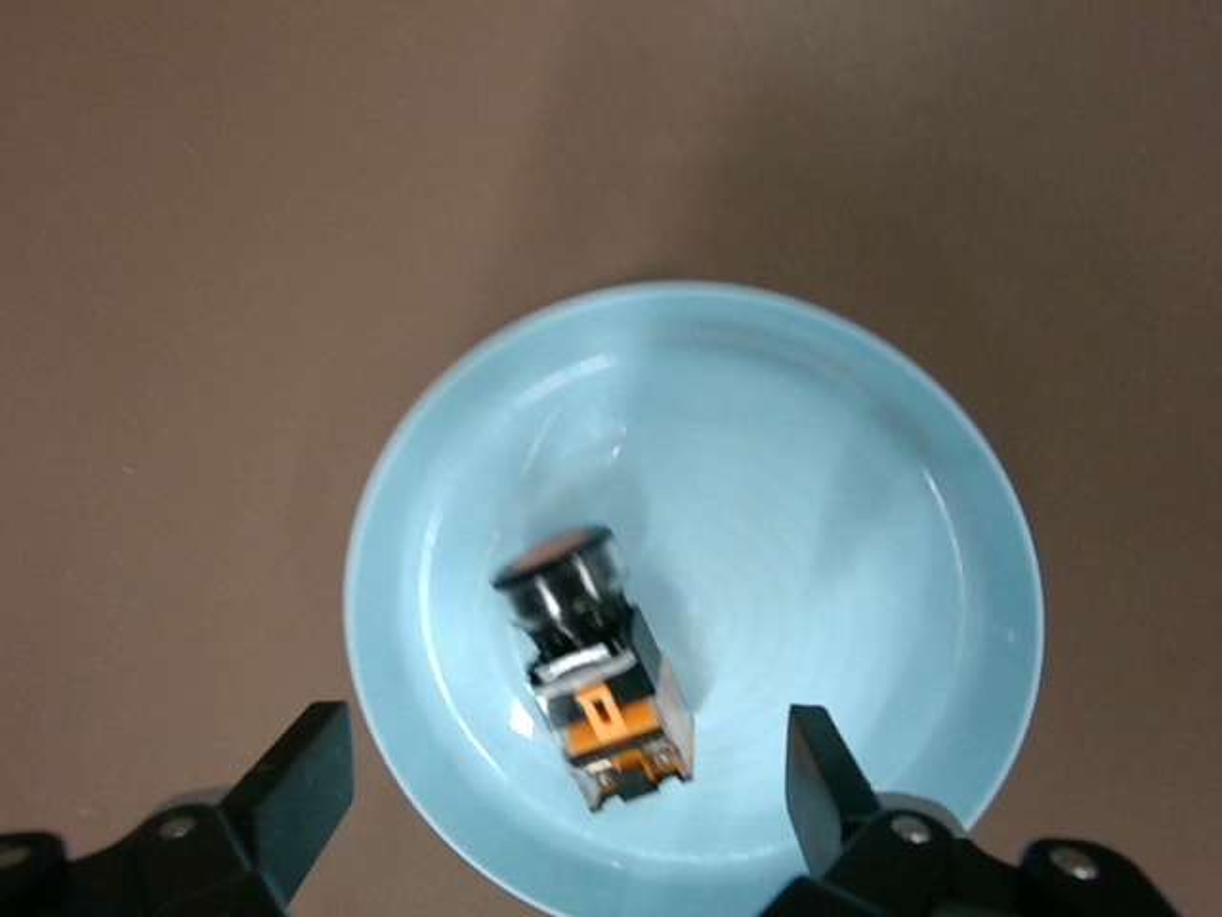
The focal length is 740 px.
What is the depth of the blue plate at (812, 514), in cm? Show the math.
Physical size ≈ 18.5 cm
Opposite edges: (370, 728), (1000, 466)
Apparent size = √((1000 − 370)² + (728 − 466)²) = 682 px
Distance from the camera = focal length × physical size / apparent size = 740 × 18.5 / 682 = 20.1 cm
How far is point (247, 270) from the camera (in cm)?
21.7
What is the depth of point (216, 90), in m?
0.21
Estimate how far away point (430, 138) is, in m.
0.20
